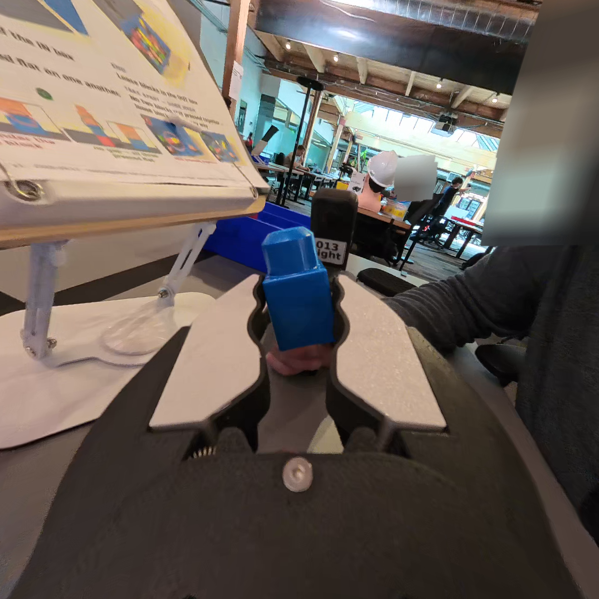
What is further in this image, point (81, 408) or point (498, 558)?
point (81, 408)

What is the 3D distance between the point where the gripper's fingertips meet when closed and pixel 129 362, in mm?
208

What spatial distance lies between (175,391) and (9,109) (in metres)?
0.173

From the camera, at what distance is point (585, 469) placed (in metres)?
0.243

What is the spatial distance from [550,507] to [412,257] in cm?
478.7

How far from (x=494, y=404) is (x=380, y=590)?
436 mm

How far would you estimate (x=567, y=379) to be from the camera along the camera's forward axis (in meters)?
0.275

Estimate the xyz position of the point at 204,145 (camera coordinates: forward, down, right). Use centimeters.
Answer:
(25.3, -15.6, -9.6)

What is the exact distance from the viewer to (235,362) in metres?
0.078

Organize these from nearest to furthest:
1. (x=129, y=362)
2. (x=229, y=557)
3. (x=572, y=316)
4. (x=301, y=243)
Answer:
(x=229, y=557) → (x=301, y=243) → (x=129, y=362) → (x=572, y=316)

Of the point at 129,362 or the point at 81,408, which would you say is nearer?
the point at 81,408

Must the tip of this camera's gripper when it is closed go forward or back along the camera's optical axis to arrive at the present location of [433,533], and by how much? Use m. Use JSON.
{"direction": "back", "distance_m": 0.101}

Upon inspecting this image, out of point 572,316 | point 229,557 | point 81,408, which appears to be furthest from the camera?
point 572,316

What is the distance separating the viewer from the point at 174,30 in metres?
0.269

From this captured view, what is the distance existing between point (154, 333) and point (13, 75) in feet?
0.713

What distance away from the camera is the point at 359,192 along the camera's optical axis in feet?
6.402

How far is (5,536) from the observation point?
0.457ft

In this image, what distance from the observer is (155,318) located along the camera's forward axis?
0.306 metres

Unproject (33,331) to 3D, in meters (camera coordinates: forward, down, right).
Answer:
(0.197, 0.025, -0.209)

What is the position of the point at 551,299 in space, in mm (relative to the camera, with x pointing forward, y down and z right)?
(316, 0, 316)

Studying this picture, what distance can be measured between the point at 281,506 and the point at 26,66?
0.243 metres

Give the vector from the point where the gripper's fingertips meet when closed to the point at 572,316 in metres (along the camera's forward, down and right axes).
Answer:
(0.139, 0.029, 0.307)

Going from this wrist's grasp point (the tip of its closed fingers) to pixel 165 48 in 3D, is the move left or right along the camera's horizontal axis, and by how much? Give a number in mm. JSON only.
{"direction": "left", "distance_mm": 132}

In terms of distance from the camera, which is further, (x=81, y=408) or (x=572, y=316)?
(x=572, y=316)

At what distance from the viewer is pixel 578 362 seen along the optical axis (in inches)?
10.44

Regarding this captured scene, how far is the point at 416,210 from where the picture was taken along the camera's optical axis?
82.64 inches

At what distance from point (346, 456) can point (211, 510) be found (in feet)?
0.088
